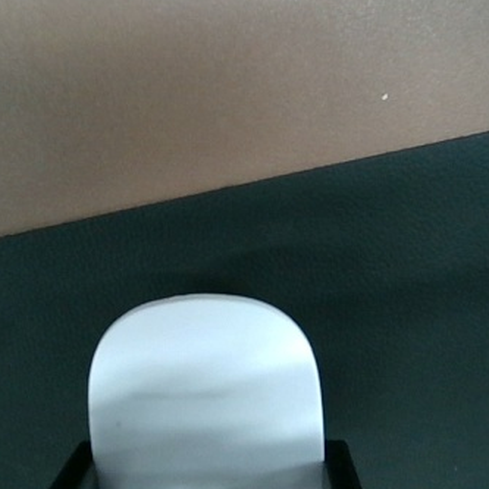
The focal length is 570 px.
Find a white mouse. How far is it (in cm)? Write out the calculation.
Location: (207, 410)
Edge pixels: (93, 445), (323, 445)
Apparent size = 323 - 93 = 230 px
Real size ≈ 6.0 cm
Distance = focal length * real size / apparent size = 570 * 6.0 / 230 = 14.9 cm
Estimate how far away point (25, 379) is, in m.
0.176
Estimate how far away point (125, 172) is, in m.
0.152
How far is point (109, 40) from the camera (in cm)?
14.0
